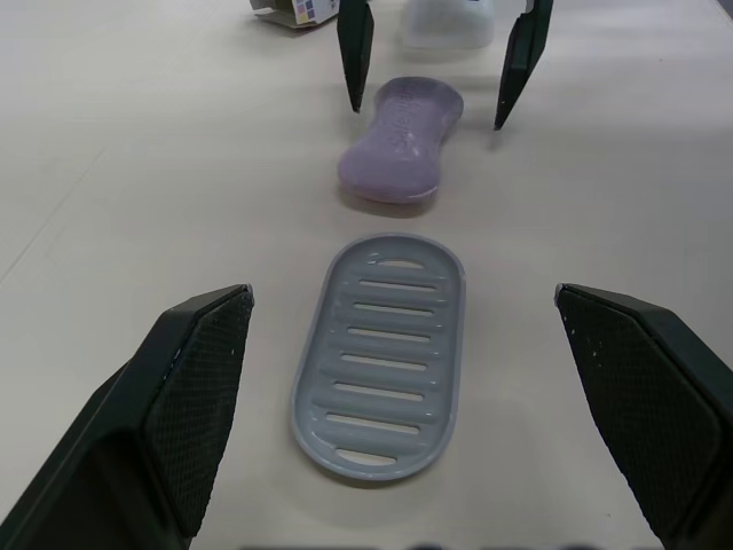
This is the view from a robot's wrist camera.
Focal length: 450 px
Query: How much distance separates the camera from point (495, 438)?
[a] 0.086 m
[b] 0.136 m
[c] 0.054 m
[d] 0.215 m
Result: [b]
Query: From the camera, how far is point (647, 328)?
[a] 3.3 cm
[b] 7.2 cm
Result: [b]
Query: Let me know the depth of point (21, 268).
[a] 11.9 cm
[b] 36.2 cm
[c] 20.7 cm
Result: [c]
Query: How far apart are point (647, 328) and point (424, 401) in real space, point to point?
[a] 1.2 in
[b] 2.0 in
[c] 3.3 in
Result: [c]
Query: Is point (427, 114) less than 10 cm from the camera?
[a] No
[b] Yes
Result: [a]
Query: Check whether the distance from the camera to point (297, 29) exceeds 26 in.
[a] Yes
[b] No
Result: [b]
